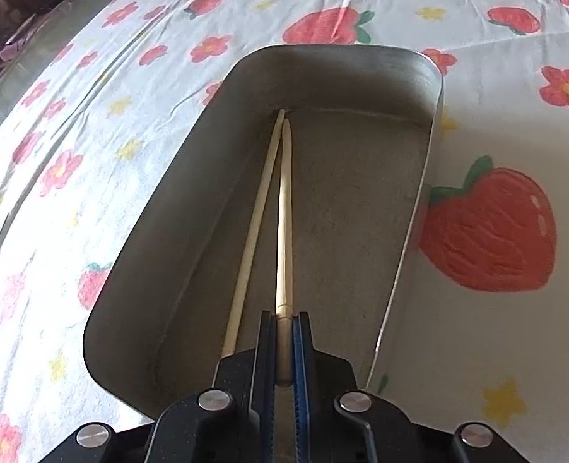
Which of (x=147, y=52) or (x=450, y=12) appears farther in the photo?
(x=147, y=52)

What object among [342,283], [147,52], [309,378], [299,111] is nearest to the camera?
[309,378]

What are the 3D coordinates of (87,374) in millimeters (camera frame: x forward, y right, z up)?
(203, -119, -87)

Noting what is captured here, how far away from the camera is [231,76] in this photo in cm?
21.4

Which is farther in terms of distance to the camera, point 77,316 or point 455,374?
point 77,316

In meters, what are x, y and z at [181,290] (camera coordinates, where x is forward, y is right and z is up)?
(0.211, -0.057, -0.033)

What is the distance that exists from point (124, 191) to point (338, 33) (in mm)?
219

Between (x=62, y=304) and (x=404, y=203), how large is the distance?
230mm

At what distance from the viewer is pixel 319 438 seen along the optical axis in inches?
2.84

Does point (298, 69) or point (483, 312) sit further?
point (298, 69)

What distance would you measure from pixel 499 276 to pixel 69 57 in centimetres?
59.6

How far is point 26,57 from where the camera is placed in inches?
23.07

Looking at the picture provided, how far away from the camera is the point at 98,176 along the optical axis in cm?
29.2

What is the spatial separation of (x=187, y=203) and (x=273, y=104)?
3.73 inches

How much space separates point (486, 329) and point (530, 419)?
1.92 inches

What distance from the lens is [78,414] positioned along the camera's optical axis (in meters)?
0.191

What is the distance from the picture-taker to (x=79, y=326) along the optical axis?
0.222 metres

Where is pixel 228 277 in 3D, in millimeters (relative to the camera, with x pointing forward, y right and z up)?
(210, -31, -25)

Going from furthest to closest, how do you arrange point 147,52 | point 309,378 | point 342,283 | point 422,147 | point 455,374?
1. point 147,52
2. point 422,147
3. point 342,283
4. point 455,374
5. point 309,378

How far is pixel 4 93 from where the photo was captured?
52.1 centimetres

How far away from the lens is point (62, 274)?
24.9 cm

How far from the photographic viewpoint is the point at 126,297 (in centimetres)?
17.3

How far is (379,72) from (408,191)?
0.071 m
